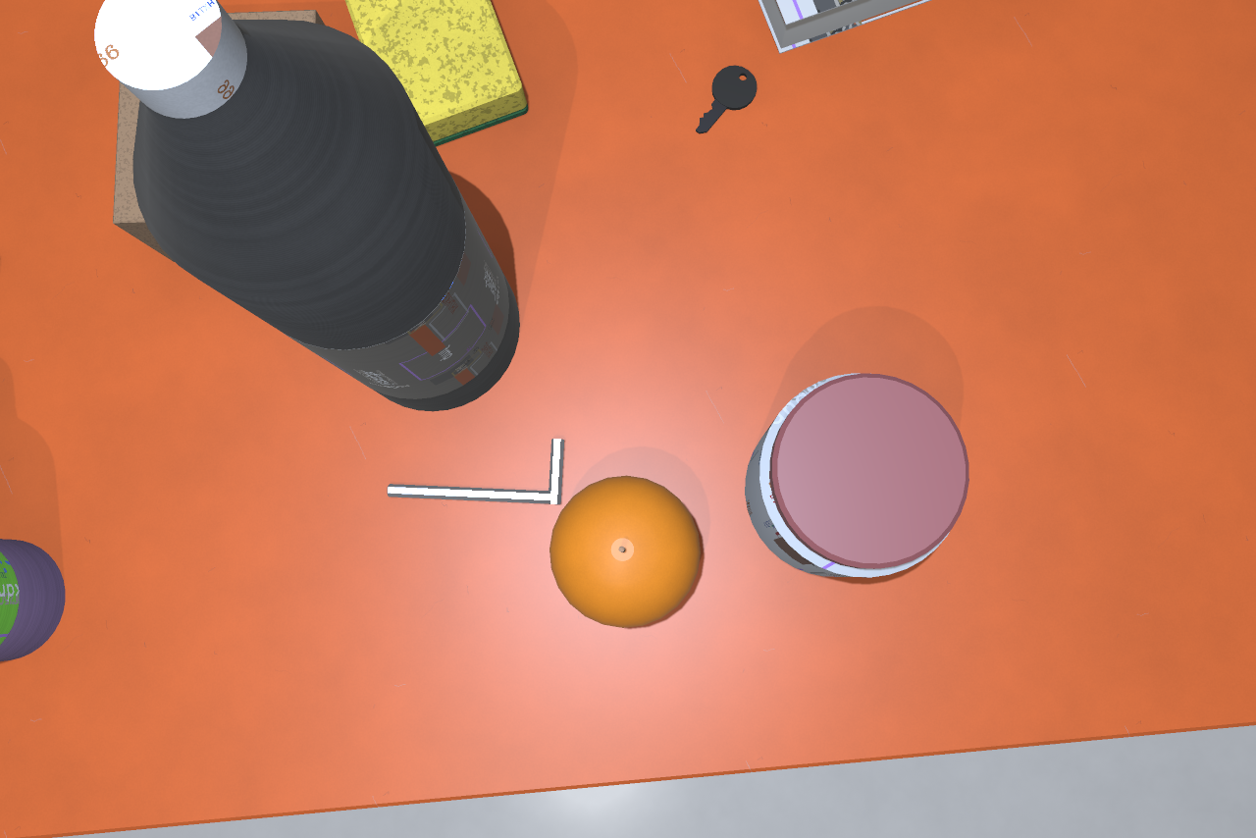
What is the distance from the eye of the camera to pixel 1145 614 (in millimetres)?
533

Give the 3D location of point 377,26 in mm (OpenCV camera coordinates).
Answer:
(-126, -197, 556)

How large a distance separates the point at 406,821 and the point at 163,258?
2.845 feet

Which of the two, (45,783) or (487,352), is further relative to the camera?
(45,783)

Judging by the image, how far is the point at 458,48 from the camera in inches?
21.75

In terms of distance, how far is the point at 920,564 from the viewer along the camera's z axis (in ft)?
1.77

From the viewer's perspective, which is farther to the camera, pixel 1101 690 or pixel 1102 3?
pixel 1102 3

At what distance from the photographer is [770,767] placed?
1.736ft

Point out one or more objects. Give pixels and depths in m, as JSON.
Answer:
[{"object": "hex key", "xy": [493, 493], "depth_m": 0.546}, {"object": "bottle", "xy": [310, 196], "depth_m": 0.305}]

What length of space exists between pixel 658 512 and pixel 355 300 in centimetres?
18.9

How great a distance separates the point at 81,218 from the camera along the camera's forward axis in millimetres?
579

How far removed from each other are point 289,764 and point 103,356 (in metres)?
0.23

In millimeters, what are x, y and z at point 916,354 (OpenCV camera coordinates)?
(145, -32, 554)

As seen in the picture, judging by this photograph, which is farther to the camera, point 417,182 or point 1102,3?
point 1102,3

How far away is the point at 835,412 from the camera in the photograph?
0.44 metres

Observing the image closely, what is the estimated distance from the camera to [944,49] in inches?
22.69

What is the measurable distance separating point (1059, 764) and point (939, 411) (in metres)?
0.96

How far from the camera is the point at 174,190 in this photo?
0.30 metres
